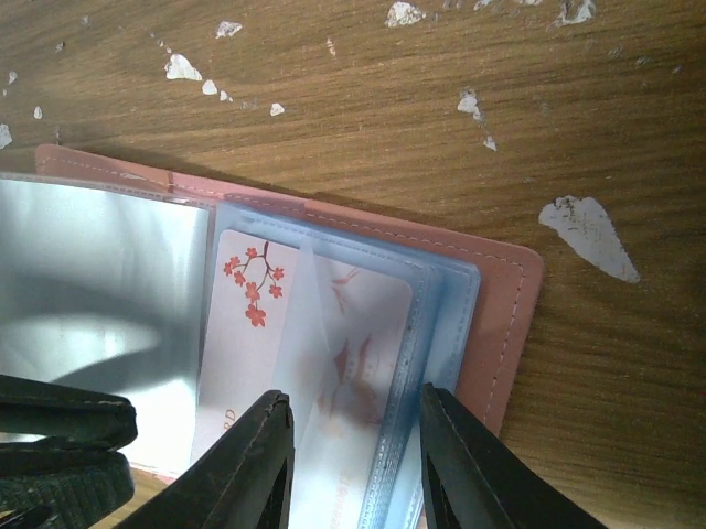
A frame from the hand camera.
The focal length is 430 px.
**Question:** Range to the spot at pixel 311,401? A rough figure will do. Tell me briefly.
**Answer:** Around 12 cm.

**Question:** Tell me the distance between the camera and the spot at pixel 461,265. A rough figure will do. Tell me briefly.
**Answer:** 10 cm.

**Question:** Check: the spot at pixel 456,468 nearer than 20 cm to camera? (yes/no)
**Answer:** yes

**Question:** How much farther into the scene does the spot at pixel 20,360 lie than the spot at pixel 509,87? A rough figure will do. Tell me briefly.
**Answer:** Approximately 7 cm.

